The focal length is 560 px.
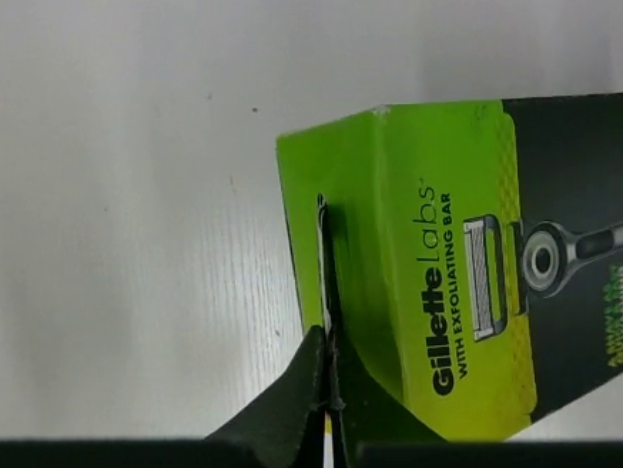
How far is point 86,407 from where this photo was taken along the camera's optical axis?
369 millimetres

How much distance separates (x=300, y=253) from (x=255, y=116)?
0.638 ft

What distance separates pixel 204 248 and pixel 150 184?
5.3 cm

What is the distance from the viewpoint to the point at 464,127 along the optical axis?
0.145 m

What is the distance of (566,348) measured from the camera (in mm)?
169

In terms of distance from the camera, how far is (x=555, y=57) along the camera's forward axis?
312mm

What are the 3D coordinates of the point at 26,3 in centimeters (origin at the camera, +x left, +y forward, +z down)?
(17.9, 36.2, -14.4)

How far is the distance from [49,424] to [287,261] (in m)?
0.200

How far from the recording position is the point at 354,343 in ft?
0.475

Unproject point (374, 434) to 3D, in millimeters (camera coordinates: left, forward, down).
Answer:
(-9, 78, 29)

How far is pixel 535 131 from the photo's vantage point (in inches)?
6.35

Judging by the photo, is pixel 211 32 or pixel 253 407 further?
pixel 211 32

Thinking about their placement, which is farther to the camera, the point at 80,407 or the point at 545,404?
the point at 80,407

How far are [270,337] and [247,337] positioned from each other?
0.015m

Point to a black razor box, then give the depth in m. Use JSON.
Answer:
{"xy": [521, 263], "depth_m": 0.159}

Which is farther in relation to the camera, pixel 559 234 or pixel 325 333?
pixel 559 234

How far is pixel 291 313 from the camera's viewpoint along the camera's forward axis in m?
0.344

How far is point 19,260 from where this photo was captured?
0.372 m
